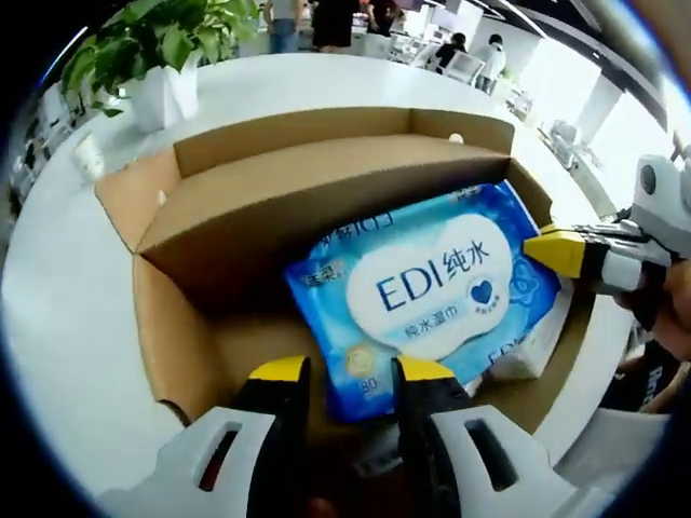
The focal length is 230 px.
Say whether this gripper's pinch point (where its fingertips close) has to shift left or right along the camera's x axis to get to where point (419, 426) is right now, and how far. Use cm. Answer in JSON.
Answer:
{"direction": "right", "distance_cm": 2.3}

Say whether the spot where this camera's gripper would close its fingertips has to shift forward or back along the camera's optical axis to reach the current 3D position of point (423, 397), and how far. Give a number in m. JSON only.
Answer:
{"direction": "back", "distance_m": 0.054}

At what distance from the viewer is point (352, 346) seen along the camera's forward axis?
4.40 inches

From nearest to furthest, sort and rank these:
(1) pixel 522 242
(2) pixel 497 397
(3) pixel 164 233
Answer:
(3) pixel 164 233 → (2) pixel 497 397 → (1) pixel 522 242

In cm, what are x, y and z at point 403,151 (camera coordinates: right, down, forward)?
(3.7, -7.9, 15.4)

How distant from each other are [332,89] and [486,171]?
14.67 inches

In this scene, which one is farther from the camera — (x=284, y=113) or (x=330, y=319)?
(x=284, y=113)

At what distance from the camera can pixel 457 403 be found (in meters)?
0.065

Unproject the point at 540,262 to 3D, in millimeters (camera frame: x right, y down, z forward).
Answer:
(129, 3, 119)

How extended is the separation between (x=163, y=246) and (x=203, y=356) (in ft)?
0.199

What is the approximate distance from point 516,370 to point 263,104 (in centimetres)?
46.5

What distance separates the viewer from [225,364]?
0.394 ft

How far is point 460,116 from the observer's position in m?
0.207

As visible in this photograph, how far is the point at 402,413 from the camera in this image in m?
0.073

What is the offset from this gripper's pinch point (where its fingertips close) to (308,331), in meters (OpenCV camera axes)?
(-0.028, -0.001, 0.023)

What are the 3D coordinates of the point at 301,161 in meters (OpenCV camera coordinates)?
(-0.035, -0.066, 0.143)

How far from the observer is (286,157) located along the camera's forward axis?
16.4 centimetres

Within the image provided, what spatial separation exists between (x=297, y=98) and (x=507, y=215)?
0.379m

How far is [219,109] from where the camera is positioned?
0.287 metres

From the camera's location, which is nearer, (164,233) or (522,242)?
(164,233)

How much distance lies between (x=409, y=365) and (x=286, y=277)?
0.259 ft

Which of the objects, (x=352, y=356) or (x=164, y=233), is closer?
(x=164, y=233)

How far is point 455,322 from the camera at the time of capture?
0.117 metres

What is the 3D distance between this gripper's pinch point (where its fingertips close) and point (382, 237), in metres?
0.065

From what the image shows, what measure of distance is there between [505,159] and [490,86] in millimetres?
3795

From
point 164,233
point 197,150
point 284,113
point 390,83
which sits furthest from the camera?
point 390,83

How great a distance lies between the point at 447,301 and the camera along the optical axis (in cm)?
11.9
